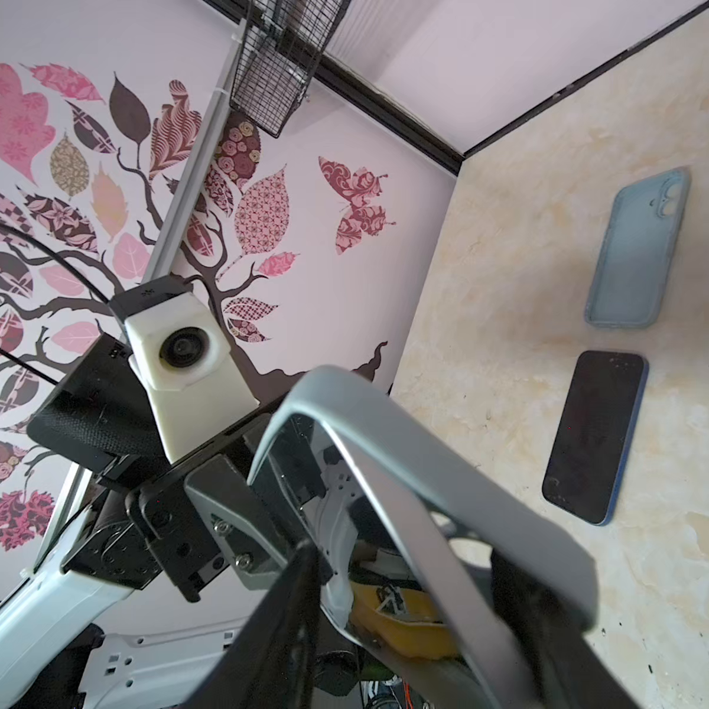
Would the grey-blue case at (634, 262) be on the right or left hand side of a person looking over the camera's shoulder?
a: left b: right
b
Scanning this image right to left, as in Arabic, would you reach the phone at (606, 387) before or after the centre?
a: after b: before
b
